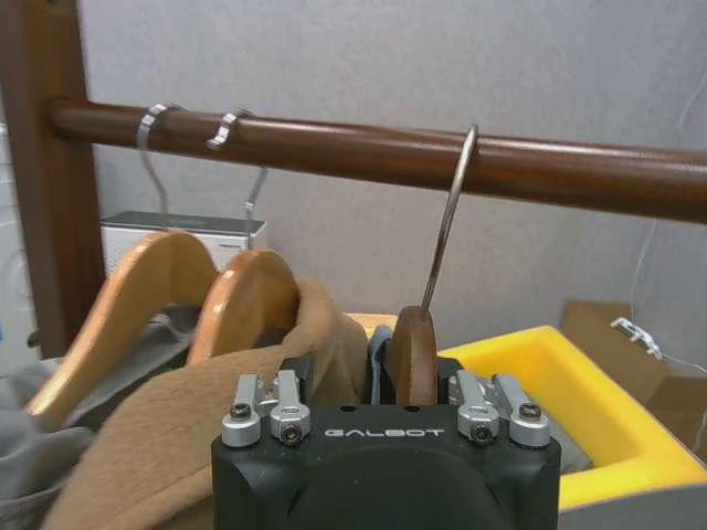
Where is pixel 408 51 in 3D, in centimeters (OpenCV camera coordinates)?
(21.9, -80.1, 158.6)

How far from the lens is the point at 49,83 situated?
272 mm

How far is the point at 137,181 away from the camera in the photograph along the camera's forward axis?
173.7cm

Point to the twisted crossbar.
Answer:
(331, 149)

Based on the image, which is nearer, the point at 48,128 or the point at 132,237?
the point at 48,128

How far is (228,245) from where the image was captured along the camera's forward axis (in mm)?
1405

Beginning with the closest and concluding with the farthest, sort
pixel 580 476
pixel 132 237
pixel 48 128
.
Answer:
pixel 48 128, pixel 580 476, pixel 132 237

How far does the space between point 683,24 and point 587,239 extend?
826mm

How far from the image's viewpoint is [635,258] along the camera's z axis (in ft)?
6.00

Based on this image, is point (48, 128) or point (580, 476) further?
point (580, 476)

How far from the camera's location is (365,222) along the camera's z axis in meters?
1.78

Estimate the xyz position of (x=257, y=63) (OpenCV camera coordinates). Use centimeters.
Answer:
(-33.8, -76.4, 160.3)

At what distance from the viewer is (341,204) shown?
5.780 feet

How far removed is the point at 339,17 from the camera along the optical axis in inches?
61.13

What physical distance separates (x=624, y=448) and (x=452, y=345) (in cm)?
88.6

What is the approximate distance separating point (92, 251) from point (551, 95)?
175.2 centimetres

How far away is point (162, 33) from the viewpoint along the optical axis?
157.4cm

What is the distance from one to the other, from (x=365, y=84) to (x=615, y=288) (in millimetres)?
1373
